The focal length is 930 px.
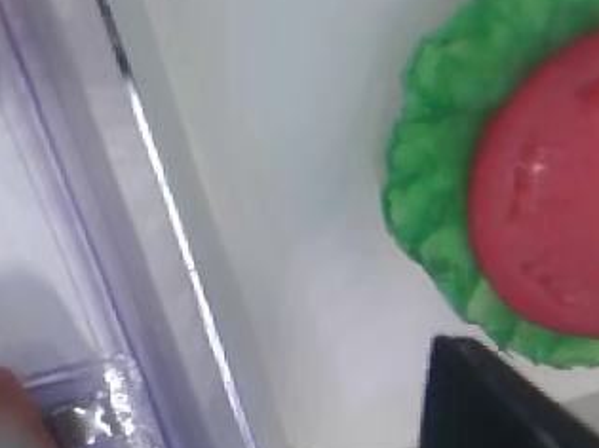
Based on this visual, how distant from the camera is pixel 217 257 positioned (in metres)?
0.263

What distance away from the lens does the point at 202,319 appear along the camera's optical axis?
270 mm

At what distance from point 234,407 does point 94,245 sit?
67mm

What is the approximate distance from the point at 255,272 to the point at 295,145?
0.039 metres

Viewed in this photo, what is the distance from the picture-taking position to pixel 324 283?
27.2cm

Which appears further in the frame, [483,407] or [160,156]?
[160,156]

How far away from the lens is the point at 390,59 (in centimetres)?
24.9

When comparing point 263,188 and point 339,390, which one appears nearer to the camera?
point 263,188

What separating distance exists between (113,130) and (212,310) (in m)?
0.061

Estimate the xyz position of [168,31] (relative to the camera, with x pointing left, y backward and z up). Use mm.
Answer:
(34, -236, 50)

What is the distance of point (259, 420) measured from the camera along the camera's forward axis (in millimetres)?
286

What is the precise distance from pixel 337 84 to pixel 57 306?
3.94 inches

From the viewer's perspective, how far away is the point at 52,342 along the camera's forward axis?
265mm

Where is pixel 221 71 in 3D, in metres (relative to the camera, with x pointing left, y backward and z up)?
(0.020, -0.242, 0.040)

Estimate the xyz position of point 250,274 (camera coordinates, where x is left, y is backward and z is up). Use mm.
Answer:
(14, -267, -14)

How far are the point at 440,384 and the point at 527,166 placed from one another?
0.430ft

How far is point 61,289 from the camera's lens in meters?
0.259

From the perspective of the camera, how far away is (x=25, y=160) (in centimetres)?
24.2

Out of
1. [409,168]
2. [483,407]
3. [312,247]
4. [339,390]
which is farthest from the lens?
[339,390]

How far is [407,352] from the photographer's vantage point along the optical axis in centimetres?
28.6

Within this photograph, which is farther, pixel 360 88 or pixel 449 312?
pixel 449 312

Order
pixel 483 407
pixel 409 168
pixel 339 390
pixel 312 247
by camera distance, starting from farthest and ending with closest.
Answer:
pixel 339 390
pixel 312 247
pixel 409 168
pixel 483 407
